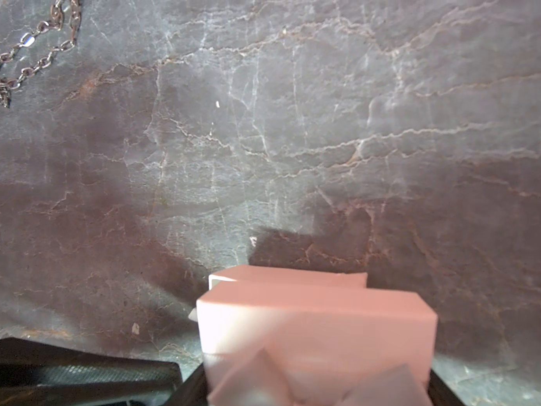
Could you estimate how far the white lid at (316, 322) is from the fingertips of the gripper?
About 3.0 centimetres.

